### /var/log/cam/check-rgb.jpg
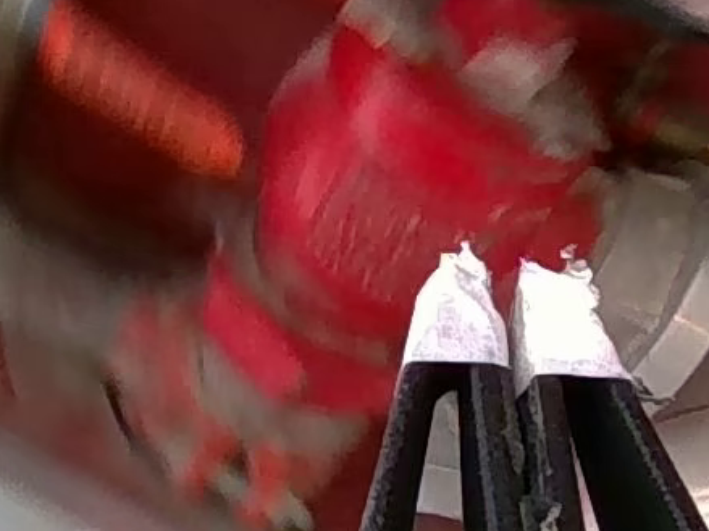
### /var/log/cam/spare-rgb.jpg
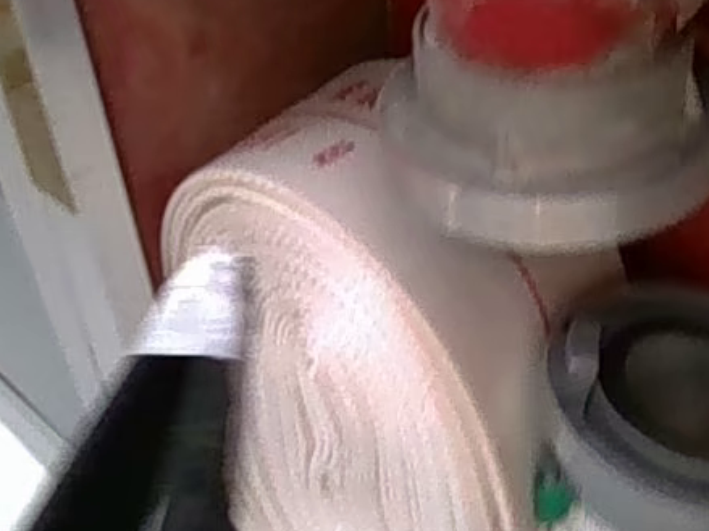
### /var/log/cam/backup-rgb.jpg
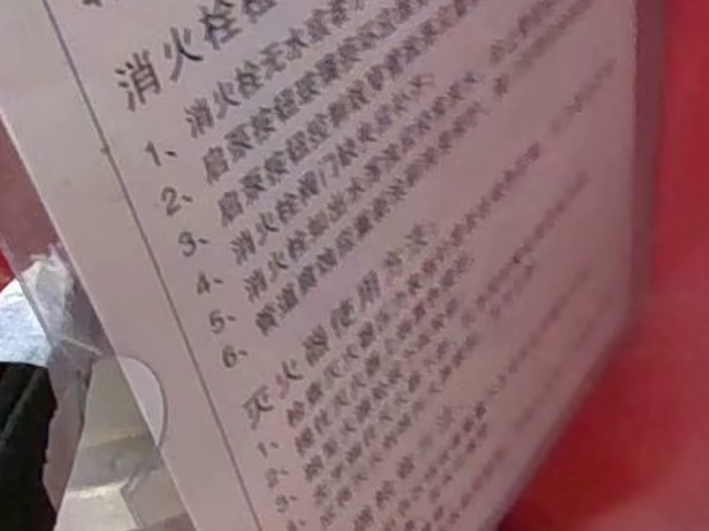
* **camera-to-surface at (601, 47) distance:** 0.19m
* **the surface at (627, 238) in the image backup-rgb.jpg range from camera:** 0.22m
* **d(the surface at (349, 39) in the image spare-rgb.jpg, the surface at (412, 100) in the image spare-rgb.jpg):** 0.16m
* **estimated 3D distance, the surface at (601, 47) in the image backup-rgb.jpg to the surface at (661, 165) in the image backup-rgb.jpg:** 0.04m
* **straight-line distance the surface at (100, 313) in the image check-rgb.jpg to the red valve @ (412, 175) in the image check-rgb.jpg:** 0.16m
